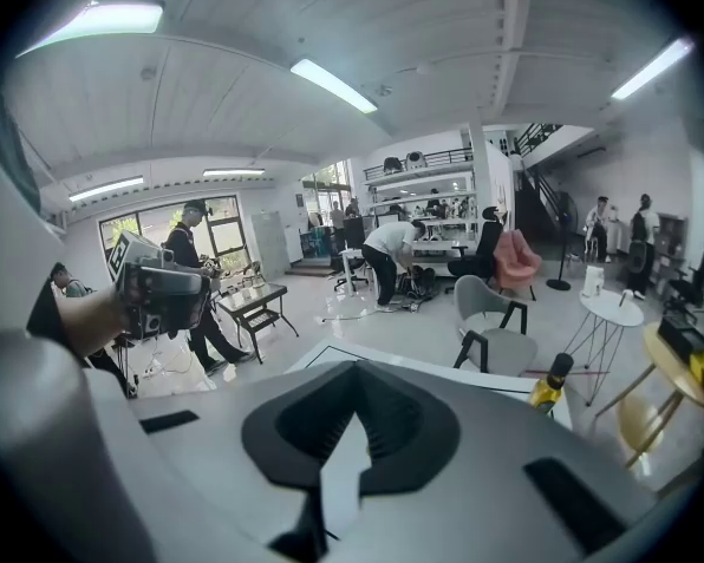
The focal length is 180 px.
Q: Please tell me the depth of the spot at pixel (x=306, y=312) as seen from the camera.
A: 2.647 m.
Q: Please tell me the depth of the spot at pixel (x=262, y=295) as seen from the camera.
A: 1.698 m.
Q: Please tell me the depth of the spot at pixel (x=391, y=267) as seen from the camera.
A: 2.104 m.
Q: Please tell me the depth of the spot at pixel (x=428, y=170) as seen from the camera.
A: 2.297 m.
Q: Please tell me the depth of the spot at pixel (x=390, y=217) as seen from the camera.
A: 2.696 m.
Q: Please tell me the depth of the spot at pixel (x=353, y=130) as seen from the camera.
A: 2.499 m.
